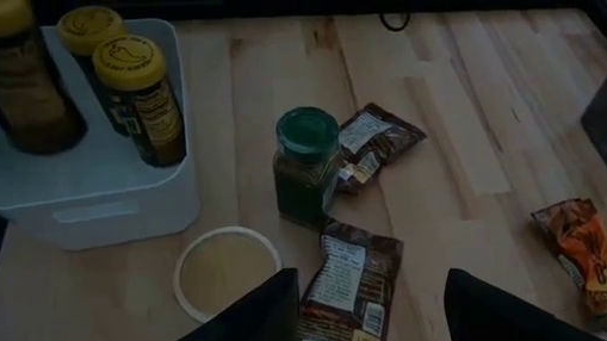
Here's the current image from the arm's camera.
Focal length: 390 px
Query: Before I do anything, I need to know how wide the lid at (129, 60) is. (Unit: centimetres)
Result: 4.7 cm
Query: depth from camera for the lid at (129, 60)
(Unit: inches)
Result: 11.3 in
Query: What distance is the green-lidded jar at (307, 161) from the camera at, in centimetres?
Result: 27.4 cm
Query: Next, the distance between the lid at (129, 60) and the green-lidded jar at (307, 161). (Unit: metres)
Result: 0.155 m
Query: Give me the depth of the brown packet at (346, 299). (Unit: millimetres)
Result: 310 mm
